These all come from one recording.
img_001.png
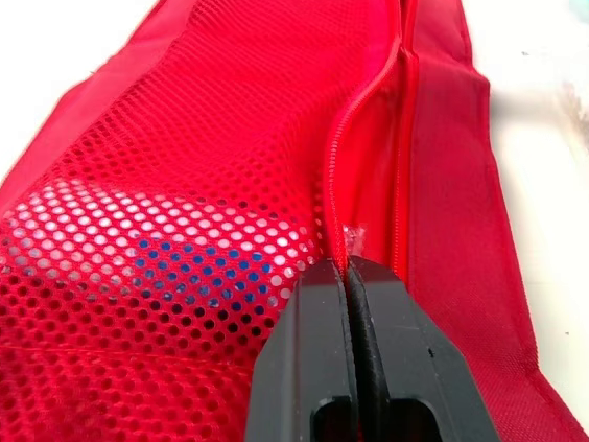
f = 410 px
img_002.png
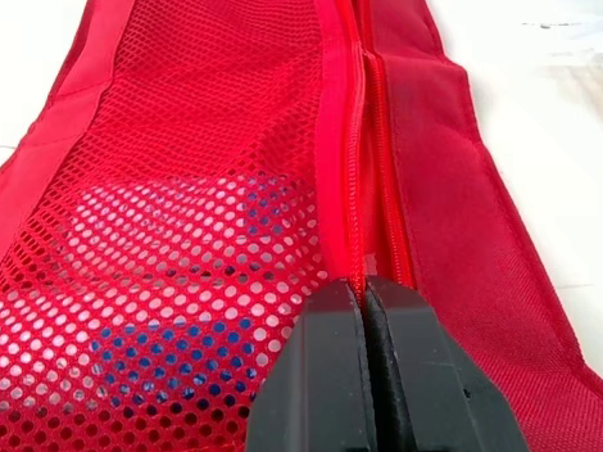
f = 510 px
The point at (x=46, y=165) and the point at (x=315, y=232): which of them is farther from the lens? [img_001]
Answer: point at (x=46, y=165)
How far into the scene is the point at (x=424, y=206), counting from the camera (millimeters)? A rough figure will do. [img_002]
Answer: 144
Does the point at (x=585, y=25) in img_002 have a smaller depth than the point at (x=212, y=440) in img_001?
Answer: No.
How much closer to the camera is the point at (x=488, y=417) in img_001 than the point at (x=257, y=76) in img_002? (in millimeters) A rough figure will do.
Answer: 121
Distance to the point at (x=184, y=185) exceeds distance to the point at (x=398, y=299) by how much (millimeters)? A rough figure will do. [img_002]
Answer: 57
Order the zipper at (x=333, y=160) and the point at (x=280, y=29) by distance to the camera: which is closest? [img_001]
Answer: zipper at (x=333, y=160)
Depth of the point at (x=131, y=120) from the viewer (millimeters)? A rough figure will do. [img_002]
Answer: 171
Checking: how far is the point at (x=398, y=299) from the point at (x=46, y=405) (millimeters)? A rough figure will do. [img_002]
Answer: 77
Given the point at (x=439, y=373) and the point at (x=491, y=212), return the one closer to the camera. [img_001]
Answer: point at (x=439, y=373)
